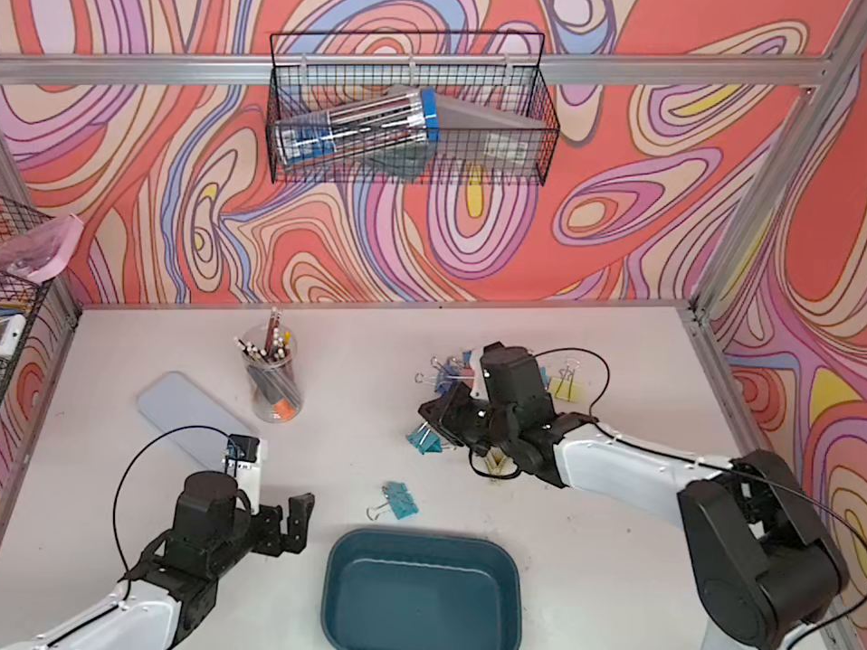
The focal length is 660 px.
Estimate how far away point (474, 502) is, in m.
0.980
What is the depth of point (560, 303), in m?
1.262
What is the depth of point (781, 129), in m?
0.999
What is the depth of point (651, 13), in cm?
87.8
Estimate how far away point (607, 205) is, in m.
1.118
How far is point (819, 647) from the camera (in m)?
0.850
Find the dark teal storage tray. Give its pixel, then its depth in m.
(393, 600), 0.890 m
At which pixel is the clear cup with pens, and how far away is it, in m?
(272, 373), 0.982 m
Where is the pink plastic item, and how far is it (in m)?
(41, 254), 0.786 m
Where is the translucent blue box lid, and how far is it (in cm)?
(180, 409), 106.3 cm
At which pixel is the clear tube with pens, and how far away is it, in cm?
(412, 118), 79.4 cm
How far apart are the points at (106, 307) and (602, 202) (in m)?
0.914
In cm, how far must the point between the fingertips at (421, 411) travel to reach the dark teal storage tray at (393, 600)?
26.1
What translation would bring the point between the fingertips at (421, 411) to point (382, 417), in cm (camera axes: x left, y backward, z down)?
5.1, -12.2, 1.7
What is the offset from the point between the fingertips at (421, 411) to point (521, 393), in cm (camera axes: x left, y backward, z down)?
-9.4, 20.2, -3.4
